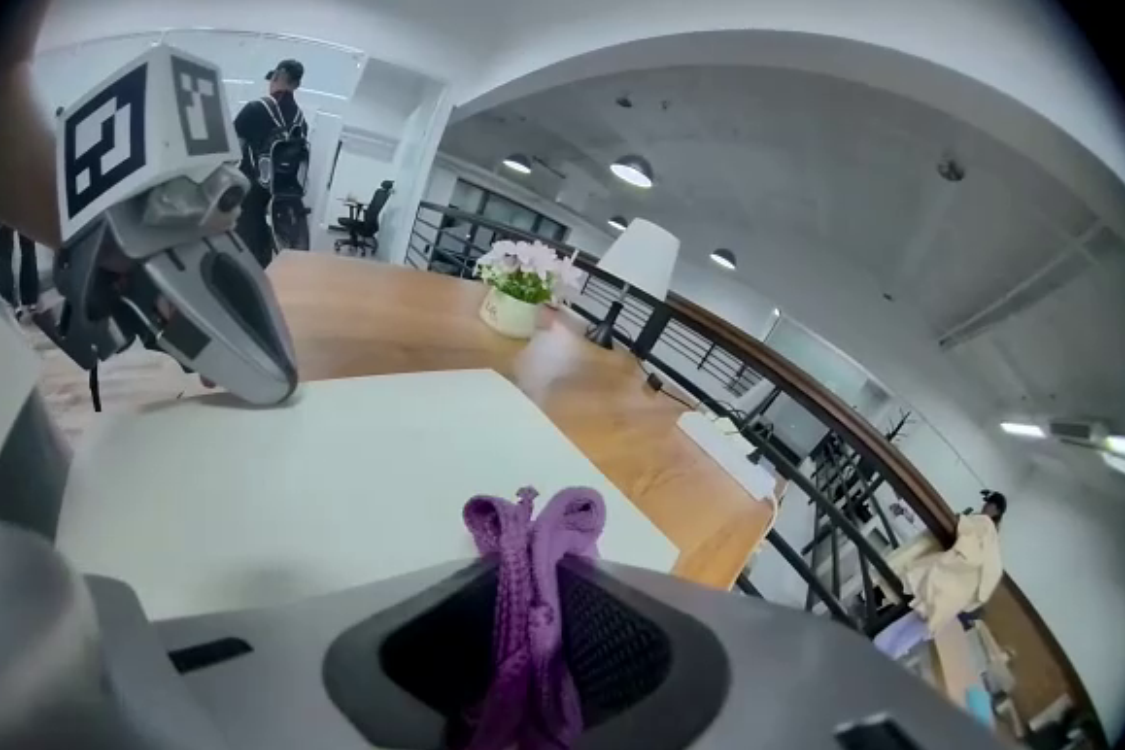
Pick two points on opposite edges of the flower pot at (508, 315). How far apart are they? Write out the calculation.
Physical size ≈ 11.8 cm
Edges: (481, 305), (534, 325)
Apparent size = √((534 - 481)² + (325 - 305)²) = 57 px
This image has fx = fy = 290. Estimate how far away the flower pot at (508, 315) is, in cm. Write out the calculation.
Distance from the camera = focal length × physical size / apparent size = 290 × 11.8 / 57 = 60.0 cm
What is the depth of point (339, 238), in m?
3.731
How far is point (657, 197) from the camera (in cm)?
432.3
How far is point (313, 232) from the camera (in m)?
2.453
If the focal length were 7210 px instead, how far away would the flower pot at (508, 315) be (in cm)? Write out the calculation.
Distance from the camera = focal length × physical size / apparent size = 7210 × 11.8 / 57 = 1492.6 cm
